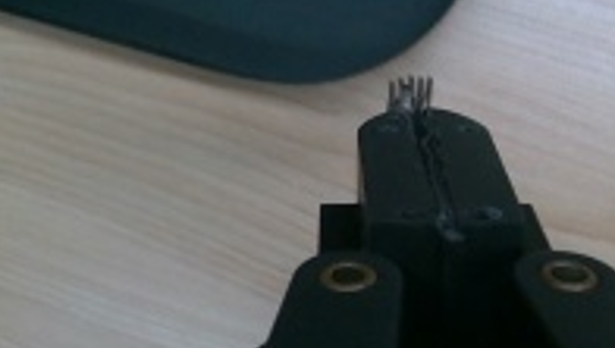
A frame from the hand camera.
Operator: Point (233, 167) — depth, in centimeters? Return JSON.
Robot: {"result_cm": 28.4}
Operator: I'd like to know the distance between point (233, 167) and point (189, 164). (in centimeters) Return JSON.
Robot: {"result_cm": 1.9}
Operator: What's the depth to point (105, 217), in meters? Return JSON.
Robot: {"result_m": 0.295}
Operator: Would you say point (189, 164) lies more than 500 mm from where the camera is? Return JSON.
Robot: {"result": false}
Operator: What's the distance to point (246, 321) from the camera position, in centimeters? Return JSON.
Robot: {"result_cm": 29.0}
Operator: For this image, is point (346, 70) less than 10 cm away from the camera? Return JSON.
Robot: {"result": false}
